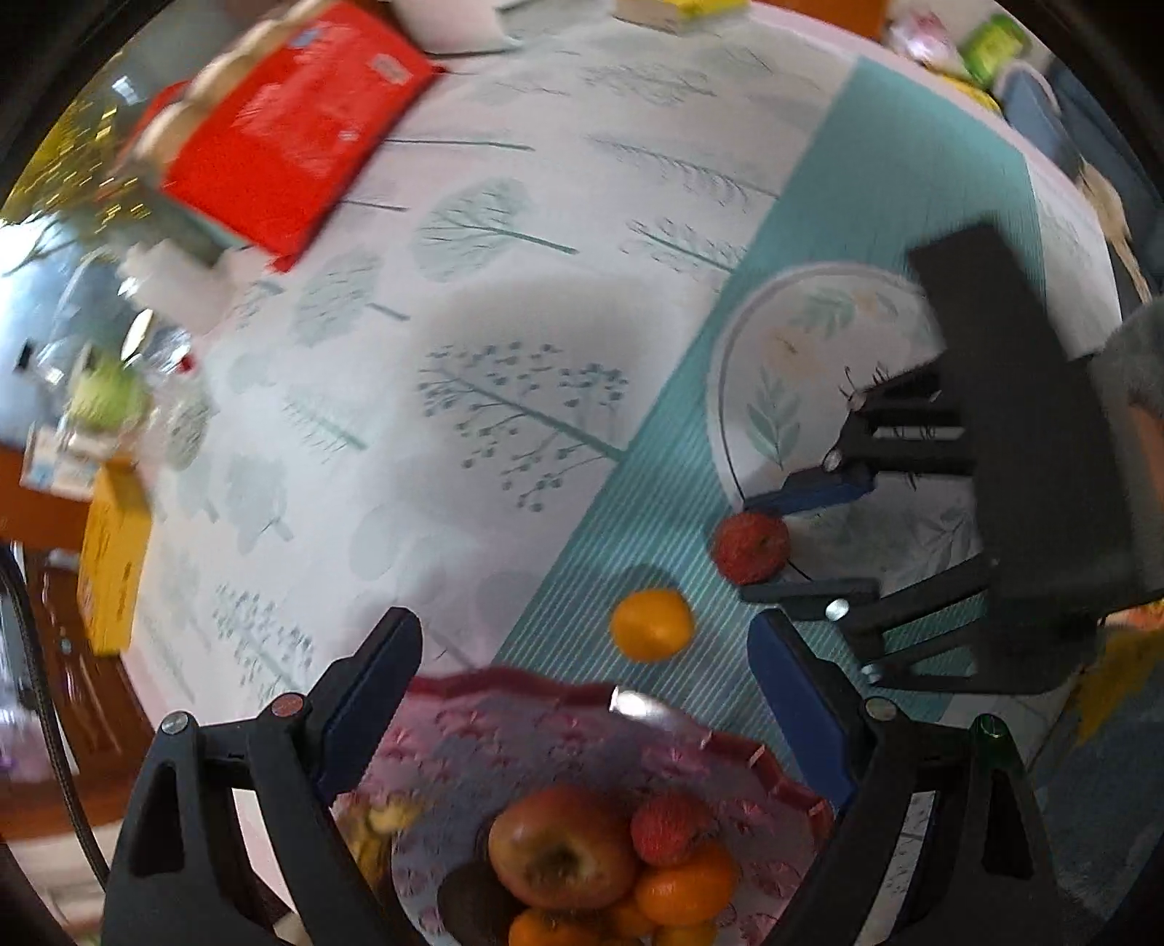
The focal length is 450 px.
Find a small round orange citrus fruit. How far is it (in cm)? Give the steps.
Location: (652, 625)
Edges: (611, 635), (692, 615)
Size in pixels = √((692 − 611)² + (635 − 615)²) = 83 px
Real size ≈ 3.5 cm
Distance from the camera = focal length × real size / size in pixels = 450 × 3.5 / 83 = 19.0 cm
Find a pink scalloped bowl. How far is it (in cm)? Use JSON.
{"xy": [479, 740], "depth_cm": 17.3}
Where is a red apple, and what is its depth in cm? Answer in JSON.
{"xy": [559, 845], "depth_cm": 13.7}
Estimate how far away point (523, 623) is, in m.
0.211
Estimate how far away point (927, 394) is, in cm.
13.3
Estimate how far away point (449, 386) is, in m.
0.240
